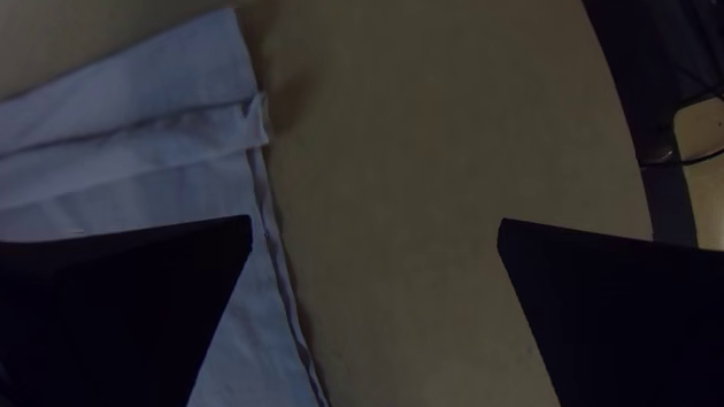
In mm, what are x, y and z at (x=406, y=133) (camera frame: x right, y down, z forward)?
(33, -51, 287)

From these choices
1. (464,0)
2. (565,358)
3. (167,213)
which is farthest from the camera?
(464,0)

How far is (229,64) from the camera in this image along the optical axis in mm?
274

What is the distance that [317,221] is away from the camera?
0.923 ft

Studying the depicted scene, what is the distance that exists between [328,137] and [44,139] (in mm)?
261

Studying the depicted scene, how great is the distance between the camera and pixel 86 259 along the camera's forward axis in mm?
52

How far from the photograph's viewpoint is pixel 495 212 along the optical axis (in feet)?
0.94

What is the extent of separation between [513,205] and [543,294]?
0.712 ft

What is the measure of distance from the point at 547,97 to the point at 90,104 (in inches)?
15.20

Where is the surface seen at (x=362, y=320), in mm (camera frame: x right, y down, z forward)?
(0, 85, 279)

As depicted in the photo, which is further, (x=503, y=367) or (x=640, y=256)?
(x=503, y=367)

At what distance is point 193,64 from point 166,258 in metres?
0.25

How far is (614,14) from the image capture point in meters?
1.24

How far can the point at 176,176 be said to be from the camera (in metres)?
0.28

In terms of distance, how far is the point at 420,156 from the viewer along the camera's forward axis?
0.29 m

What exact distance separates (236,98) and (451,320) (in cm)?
22.9

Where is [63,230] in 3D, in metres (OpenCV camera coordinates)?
(-0.252, 0.037, 0.267)

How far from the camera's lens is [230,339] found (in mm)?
272

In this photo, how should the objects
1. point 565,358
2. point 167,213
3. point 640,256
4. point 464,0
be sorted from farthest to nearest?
point 464,0, point 167,213, point 565,358, point 640,256

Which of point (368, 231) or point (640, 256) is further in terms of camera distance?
point (368, 231)

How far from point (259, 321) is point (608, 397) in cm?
24.9

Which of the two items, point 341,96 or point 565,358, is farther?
point 341,96

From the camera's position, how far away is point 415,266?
28.3 cm
